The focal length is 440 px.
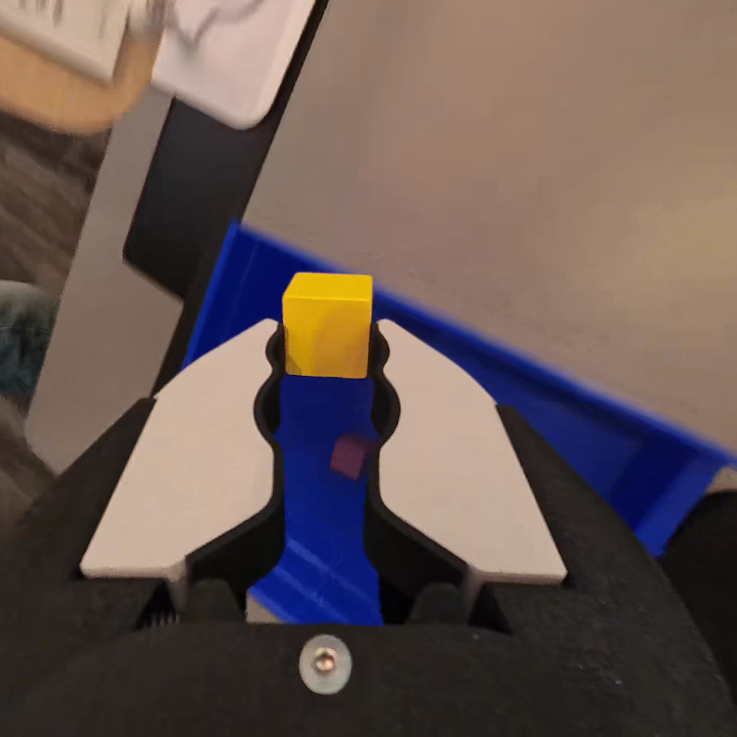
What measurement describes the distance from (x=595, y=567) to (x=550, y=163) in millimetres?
290

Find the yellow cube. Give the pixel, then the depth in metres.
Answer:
[327, 326], 0.126 metres

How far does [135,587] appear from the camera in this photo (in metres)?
0.059

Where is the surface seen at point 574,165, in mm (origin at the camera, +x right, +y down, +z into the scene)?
(128, -130, 289)

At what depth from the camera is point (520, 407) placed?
1.045 ft

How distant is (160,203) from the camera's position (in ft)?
1.311

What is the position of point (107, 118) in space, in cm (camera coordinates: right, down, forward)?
(-15.2, -14.5, 23.8)

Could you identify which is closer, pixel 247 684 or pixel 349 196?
pixel 247 684

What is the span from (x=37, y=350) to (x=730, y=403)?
1.066 m

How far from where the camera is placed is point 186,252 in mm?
398

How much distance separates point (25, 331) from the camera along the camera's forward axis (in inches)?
32.06

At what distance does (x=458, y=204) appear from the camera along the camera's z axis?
0.315 meters

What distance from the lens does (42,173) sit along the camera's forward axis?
1430 mm

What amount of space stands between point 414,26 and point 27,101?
0.826 feet

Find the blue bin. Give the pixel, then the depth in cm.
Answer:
[546,402], 31.2 cm

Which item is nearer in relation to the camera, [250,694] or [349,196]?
[250,694]

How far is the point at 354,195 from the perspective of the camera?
0.339m

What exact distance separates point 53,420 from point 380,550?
557 mm
